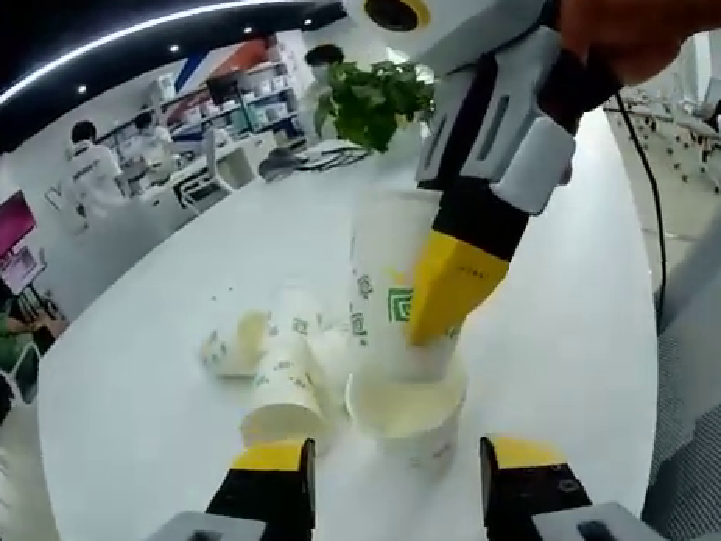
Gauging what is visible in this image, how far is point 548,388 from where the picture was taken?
23.8cm

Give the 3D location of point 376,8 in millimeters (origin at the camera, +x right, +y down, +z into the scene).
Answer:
(3, -103, 99)

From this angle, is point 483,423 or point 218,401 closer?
point 483,423

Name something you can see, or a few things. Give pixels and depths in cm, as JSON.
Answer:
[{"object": "tall white paper cup", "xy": [388, 279], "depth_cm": 13.5}, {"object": "white table", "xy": [151, 427], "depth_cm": 32.2}, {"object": "potted plant", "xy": [372, 100], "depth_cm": 68.0}, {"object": "upright cup", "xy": [413, 415], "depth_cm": 16.9}]

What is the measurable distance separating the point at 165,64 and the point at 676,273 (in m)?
6.05

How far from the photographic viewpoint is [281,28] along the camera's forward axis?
15.446 ft

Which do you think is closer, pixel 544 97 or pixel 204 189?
pixel 544 97

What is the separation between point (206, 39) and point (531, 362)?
600.4cm

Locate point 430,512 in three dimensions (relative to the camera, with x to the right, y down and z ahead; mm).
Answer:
(47, 175, 189)

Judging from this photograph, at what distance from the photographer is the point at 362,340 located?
14.6cm

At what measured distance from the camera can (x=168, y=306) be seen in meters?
0.56

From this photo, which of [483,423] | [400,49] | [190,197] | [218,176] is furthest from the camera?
[190,197]

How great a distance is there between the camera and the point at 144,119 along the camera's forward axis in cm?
380.2

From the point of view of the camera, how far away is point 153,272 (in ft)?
2.45

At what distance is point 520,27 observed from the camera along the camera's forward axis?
82 millimetres

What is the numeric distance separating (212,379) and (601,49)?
0.47m

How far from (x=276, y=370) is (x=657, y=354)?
38.7cm

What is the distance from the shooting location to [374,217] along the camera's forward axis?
0.14m
